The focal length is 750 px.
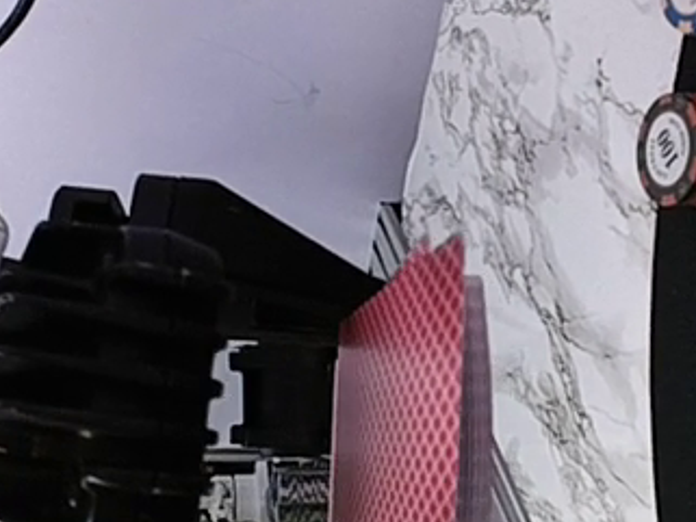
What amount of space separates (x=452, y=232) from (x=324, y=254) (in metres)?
0.356

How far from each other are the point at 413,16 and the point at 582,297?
35.9 cm

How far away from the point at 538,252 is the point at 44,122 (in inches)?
17.89

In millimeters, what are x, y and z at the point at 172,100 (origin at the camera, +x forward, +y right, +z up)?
(627, -153, 138)

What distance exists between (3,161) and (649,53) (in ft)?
1.853

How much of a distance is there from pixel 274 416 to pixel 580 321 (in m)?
0.217

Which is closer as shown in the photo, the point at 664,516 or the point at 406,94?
the point at 664,516

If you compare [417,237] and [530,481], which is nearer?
[530,481]

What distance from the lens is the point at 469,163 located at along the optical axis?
484 millimetres

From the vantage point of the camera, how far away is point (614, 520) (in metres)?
0.295

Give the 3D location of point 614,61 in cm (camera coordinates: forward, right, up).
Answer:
(30.9, 11.8, 8.8)

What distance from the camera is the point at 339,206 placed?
2.352 feet

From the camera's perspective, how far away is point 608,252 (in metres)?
0.314

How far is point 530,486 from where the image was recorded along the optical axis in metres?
0.376

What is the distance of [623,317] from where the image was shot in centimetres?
29.9

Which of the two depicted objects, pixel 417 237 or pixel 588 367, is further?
pixel 417 237

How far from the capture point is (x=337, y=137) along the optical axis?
67.2 centimetres

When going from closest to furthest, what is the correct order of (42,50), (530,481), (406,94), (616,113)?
(616,113) → (530,481) → (42,50) → (406,94)

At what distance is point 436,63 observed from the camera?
55.4cm

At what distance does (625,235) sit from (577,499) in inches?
4.94

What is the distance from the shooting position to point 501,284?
0.428 m

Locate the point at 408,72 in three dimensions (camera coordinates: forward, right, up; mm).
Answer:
(642, 53, 166)

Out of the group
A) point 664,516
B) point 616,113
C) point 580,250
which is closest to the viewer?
point 664,516
